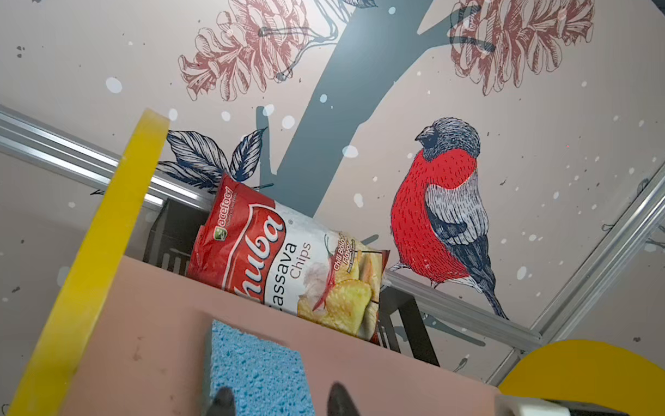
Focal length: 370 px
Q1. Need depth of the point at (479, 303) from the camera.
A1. Approximately 766 mm.

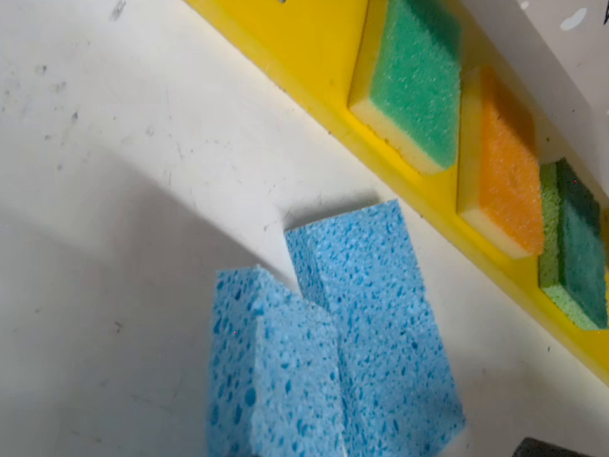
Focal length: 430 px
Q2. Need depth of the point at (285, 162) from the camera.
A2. Approximately 219 mm.

